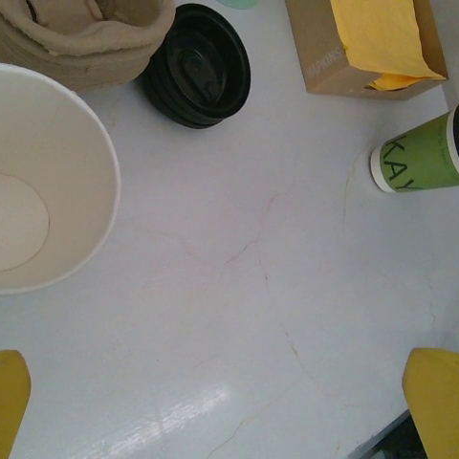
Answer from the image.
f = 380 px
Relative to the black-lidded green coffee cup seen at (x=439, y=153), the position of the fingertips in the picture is lower.
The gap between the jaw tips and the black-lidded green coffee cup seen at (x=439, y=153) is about 15in.
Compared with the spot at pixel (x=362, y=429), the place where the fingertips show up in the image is higher.
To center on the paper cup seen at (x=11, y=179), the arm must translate left.
